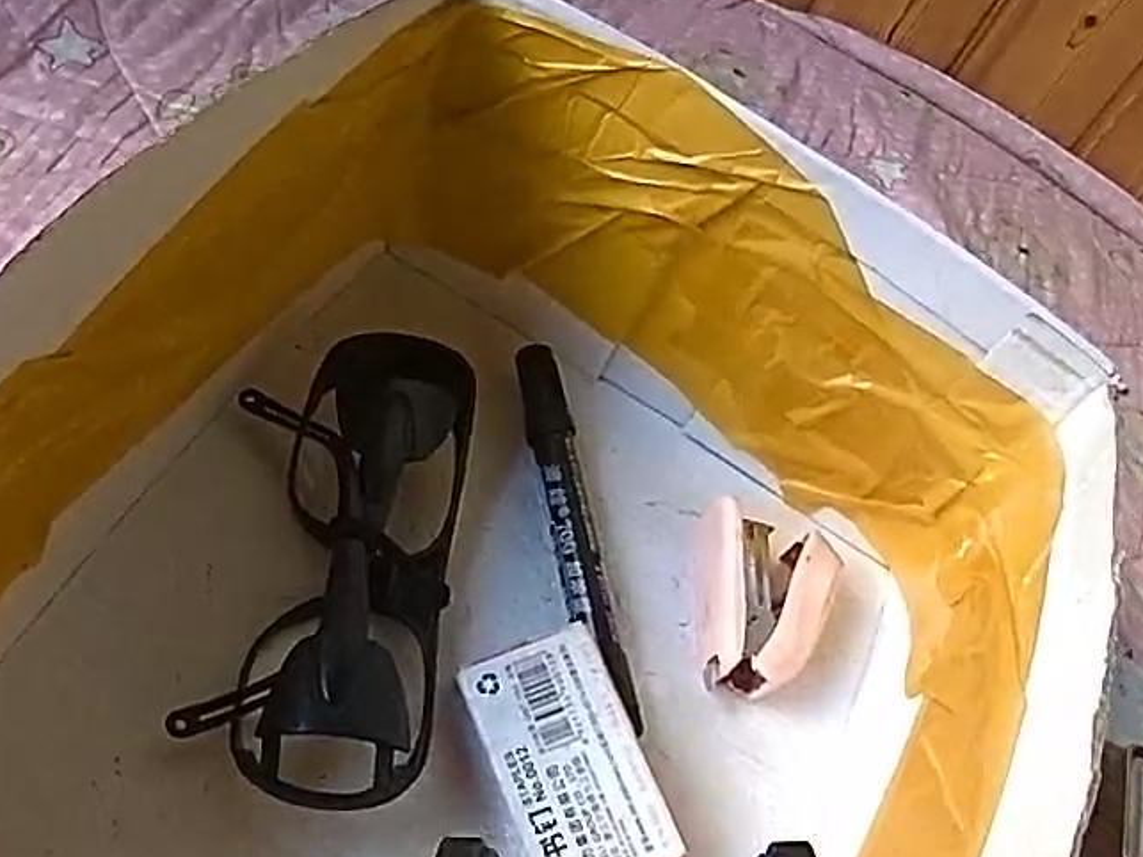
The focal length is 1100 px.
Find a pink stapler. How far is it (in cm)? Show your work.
Position in the image: (765, 598)
Edges: (697, 583), (820, 628)
Apparent span = sqrt((820 - 697)**2 + (628 - 583)**2) = 131 px
Real span ~ 4.0 cm
Distance = focal length * real span / apparent span = 1100 * 4.0 / 131 = 33.6 cm
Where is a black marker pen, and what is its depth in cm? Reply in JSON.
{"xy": [548, 422], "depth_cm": 34.0}
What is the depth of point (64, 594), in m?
0.264
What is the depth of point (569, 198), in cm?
32.3
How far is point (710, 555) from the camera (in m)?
0.349
